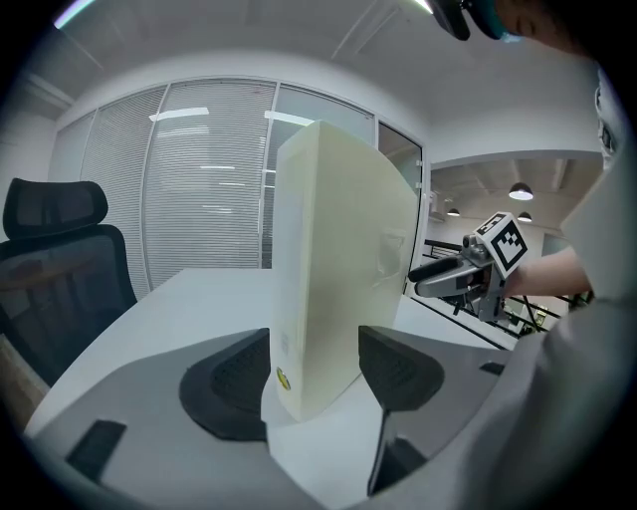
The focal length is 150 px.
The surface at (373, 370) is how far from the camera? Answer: 0.067 meters
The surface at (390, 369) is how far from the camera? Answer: 0.055 meters
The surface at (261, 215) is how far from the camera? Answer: 1.168 meters
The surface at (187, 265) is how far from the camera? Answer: 1.033 meters
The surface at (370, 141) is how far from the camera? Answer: 1.346 meters
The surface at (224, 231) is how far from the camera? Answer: 1.095 meters
